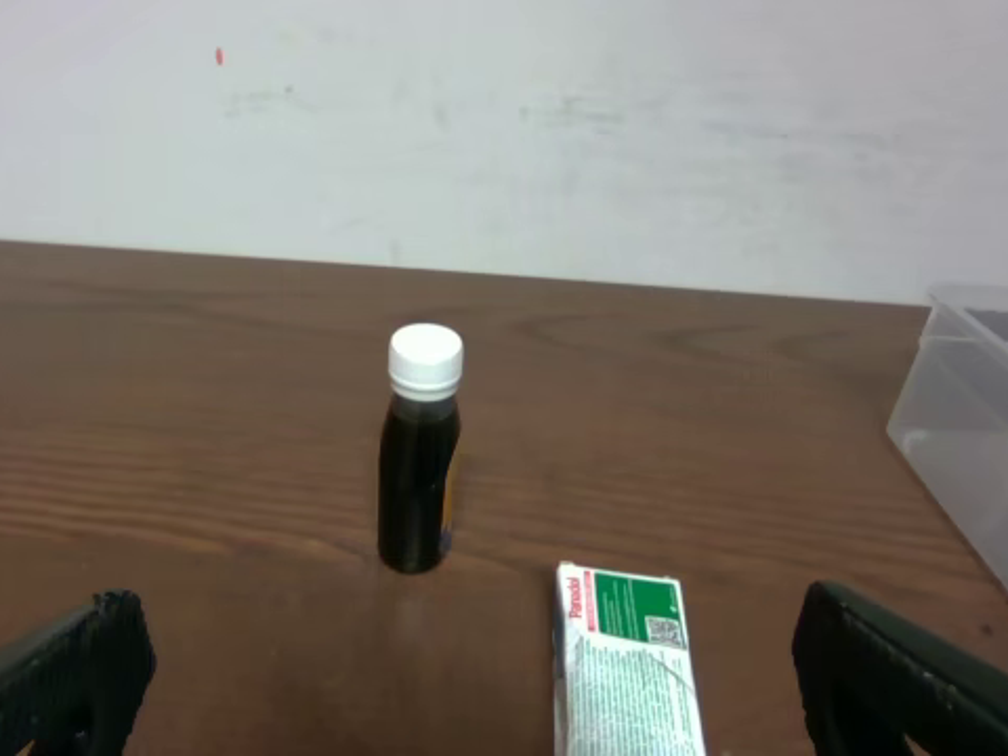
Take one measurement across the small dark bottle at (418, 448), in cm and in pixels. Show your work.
Real size ≈ 3.1 cm
Endpoints: (381, 445), (454, 451)
Size in pixels = √((454 - 381)² + (451 - 445)²) = 73 px
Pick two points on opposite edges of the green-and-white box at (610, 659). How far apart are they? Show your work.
Real size ≈ 5.0 cm
Endpoints: (557, 659), (689, 659)
Size in pixels = 689 - 557 = 132 px
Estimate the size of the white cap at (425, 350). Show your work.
Real size ≈ 3.1 cm
Endpoints: (425, 324), (425, 400)
Size in pixels = 400 - 324 = 76 px
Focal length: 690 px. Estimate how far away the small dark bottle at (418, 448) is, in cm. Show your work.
Depth = focal length · real size / size in pixels = 690 · 3.1 / 73 = 29.3 cm
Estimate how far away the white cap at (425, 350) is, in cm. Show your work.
Depth = focal length · real size / size in pixels = 690 · 3.1 / 76 = 28.1 cm
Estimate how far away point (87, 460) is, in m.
0.38
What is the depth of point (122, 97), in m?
0.56
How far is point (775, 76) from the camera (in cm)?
52.6
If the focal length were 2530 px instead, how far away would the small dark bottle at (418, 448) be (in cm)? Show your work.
Depth = focal length · real size / size in pixels = 2530 · 3.1 / 73 = 107.4 cm
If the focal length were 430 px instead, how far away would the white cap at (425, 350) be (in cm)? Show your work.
Depth = focal length · real size / size in pixels = 430 · 3.1 / 76 = 17.5 cm
